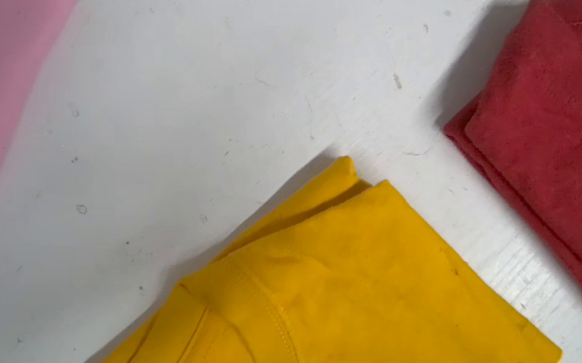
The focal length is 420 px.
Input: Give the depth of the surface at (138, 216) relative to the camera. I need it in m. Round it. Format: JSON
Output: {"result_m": 0.21}
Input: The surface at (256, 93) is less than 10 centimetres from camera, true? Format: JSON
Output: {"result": false}
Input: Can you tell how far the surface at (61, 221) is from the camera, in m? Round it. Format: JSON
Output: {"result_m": 0.21}
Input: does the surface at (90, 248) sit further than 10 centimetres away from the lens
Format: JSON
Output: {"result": true}
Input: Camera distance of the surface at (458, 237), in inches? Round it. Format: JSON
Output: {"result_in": 8}
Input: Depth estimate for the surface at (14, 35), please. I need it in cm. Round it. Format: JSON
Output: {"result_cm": 20}
